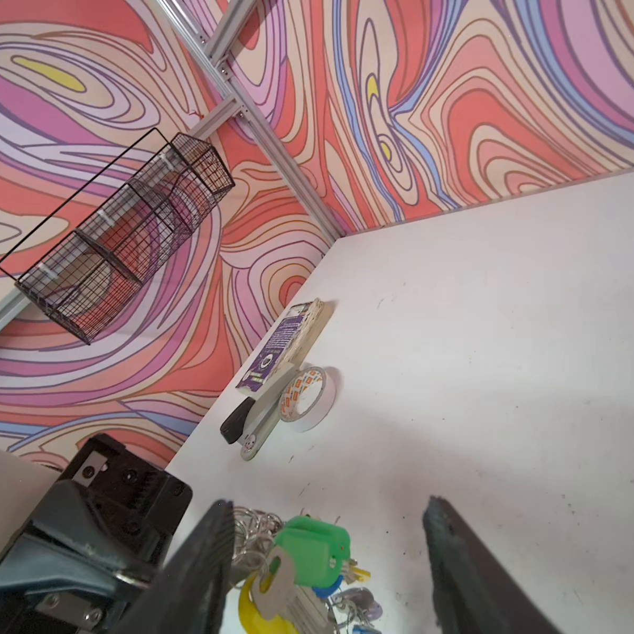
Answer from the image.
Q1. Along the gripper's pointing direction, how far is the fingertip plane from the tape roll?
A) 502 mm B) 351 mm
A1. B

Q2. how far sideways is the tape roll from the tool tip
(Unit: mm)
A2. Left: 19 mm.

